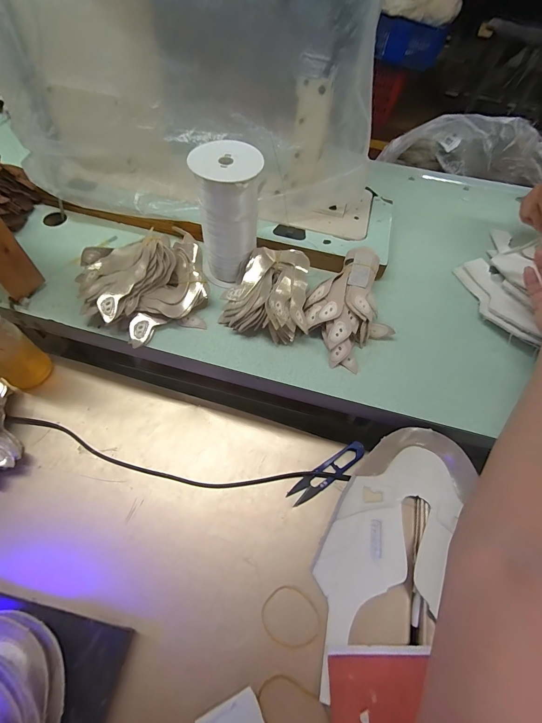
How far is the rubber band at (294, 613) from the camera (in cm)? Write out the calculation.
Endpoints: (290, 585), (290, 648)
Physical size ≈ 5.9 cm
Size in the image = 648 - 585 = 63 px
Focal length ≈ 330 px
Distance = focal length * physical size / size in the image = 330 * 5.9 / 63 = 30.9 cm
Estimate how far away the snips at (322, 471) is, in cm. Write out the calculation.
Endpoints: (287, 496), (362, 444)
Physical size ≈ 10.2 cm
Size in the image = sqrt((362 - 287)^2 + (496 - 444)^2) = 91 px
Distance = focal length * physical size / size in the image = 330 * 10.2 / 91 = 37.0 cm
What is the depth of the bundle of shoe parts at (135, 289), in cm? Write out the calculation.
Endpoints: (82, 308), (206, 279)
Physical size ≈ 16.2 cm
Size in the image = sqrt((206 - 82)^2 + (308 - 279)^2) = 127 px
Distance = focal length * physical size / size in the image = 330 * 16.2 / 127 = 42.1 cm
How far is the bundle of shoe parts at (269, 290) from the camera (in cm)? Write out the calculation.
Endpoints: (277, 250), (277, 344)
Physical size ≈ 12.0 cm
Size in the image = 344 - 250 = 94 px
Distance = focal length * physical size / size in the image = 330 * 12.0 / 94 = 42.1 cm
